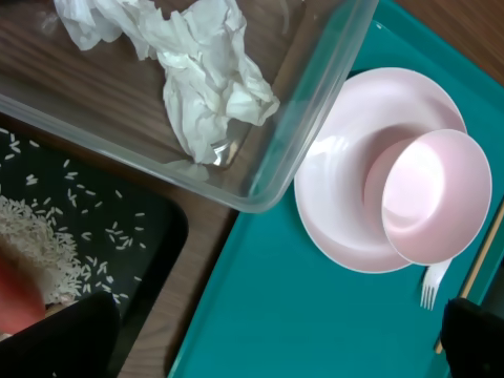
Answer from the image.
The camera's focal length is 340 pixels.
> Between the tissue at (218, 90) and the carrot, which has the smaller pixel column number, counting from the image's left edge: the tissue or the carrot?
the carrot
> To touch the carrot and then the tissue, should the gripper travel to the left or right?
right
> If the robot kept only the right half of the image, would the small pale pink bowl at (428, 203) still be visible?
yes
> Hit the small pale pink bowl at (428, 203) from its left side, as seen in the image: would it move toward the picture's middle?
no
